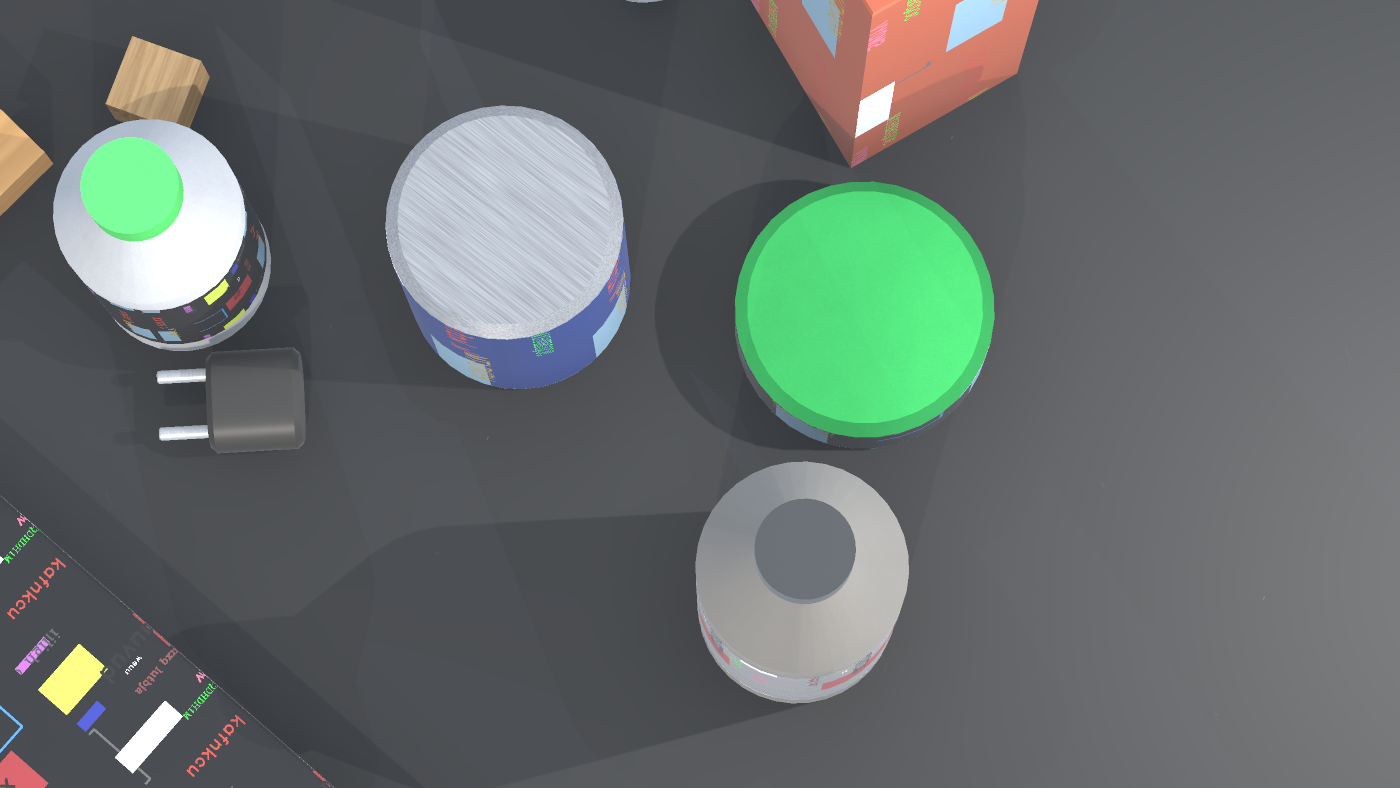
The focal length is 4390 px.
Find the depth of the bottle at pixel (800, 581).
About 1.29 metres from the camera.
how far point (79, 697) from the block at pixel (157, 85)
About 0.20 metres.
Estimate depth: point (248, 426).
Depth: 1.44 metres.
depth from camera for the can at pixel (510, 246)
Maybe 1.36 metres.
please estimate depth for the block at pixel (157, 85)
About 1.46 metres.
